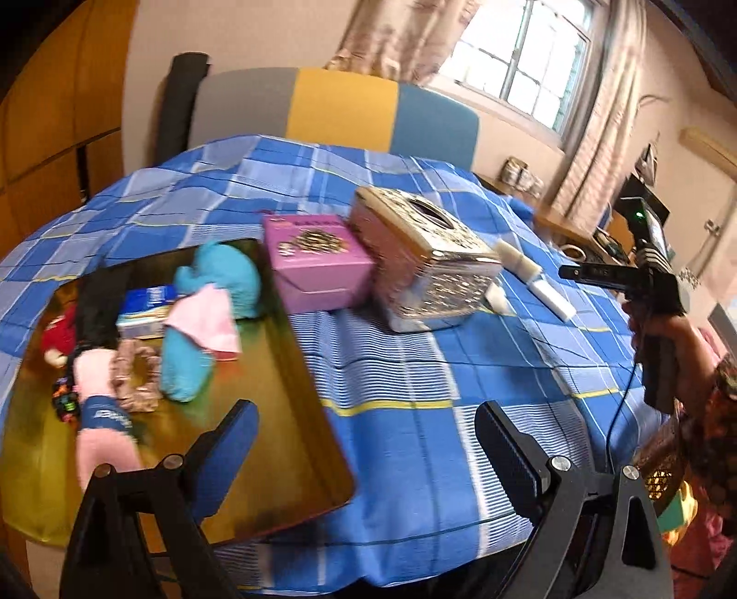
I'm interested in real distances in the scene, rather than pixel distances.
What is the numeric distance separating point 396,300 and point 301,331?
3.81 inches

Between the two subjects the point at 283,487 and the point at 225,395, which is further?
the point at 225,395

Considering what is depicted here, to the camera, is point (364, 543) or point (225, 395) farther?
point (225, 395)

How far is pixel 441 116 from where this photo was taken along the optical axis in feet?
2.886

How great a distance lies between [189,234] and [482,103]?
5.086ft

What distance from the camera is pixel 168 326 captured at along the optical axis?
6.99 inches

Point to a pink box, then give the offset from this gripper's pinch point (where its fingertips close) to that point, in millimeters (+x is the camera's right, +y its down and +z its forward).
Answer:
[318, 262], offset (-44, -89, 128)

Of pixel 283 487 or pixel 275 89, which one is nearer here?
pixel 283 487

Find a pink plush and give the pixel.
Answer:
(99,442)

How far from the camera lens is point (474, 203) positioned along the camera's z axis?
2.214 ft

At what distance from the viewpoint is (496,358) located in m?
0.305

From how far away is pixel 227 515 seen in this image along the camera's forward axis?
136mm

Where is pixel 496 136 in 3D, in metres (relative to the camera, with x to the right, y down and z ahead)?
(0.711, -1.007, 1.175)

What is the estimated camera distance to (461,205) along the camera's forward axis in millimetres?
676

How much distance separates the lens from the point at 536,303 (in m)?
0.447

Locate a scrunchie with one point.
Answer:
(134, 373)

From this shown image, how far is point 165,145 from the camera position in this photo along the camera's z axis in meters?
0.754

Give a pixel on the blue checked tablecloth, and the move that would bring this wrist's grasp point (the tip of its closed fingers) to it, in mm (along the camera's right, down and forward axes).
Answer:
(414, 368), offset (47, 10, 134)

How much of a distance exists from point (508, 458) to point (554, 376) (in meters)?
0.304

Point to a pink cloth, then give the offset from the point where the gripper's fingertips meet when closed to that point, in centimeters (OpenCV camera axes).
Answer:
(202, 322), offset (-12.6, -3.4, 6.2)

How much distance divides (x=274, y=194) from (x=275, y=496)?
1.904ft

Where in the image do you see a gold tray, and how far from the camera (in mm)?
(276, 414), 202 mm

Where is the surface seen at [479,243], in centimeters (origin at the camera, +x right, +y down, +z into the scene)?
(12.3, -8.4, 28.1)
